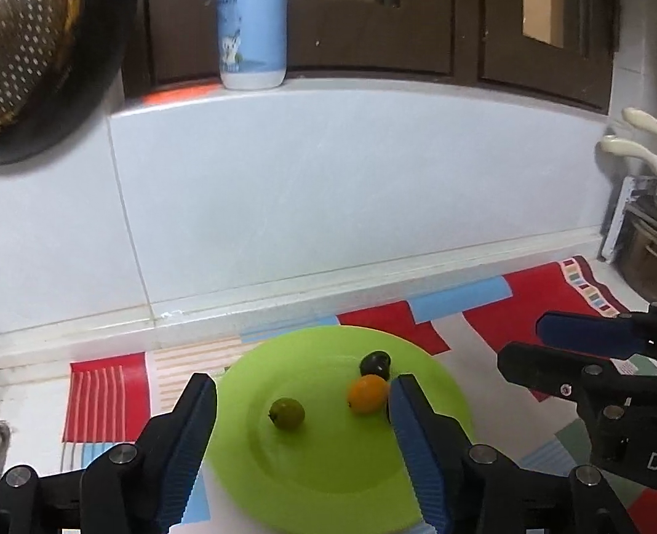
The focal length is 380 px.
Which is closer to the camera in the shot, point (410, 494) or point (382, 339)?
point (410, 494)

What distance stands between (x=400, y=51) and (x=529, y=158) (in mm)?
207

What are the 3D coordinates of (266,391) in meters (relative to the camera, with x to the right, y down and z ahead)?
(-0.054, 0.109, 0.316)

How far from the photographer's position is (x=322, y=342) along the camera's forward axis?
365 millimetres

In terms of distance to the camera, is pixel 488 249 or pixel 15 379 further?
pixel 488 249

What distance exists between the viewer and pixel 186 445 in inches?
3.28

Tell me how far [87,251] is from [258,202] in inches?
6.48

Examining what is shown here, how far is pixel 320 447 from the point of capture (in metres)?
0.277

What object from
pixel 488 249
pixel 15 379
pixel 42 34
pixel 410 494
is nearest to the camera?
pixel 42 34

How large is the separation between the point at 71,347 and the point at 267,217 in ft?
0.790

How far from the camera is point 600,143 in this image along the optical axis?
0.451 metres

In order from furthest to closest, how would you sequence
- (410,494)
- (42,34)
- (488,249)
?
(488,249) → (410,494) → (42,34)

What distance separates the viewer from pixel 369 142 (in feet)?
1.107

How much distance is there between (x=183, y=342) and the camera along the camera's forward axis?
35.4 centimetres

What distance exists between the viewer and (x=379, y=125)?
332 mm

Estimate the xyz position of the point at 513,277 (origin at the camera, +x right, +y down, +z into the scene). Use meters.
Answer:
(0.254, 0.011, 0.475)

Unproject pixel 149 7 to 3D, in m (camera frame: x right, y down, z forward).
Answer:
(-0.159, -0.243, 0.259)

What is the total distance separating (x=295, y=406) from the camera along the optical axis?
28.6 cm

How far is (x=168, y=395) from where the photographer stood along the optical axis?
31.3 cm

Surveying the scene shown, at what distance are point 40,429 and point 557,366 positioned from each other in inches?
15.99

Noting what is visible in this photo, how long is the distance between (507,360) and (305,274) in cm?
26.4

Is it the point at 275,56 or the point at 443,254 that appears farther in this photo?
the point at 443,254

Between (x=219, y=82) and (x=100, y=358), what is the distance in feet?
0.969
